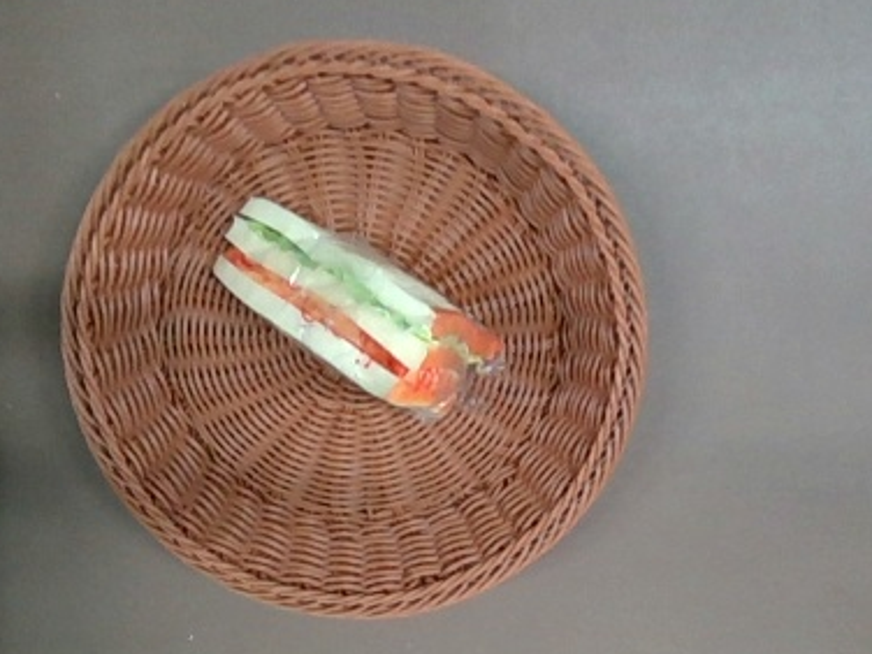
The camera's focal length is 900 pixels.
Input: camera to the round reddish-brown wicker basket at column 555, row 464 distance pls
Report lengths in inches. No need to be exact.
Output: 20 inches
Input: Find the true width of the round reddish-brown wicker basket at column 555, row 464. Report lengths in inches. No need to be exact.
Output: 12 inches
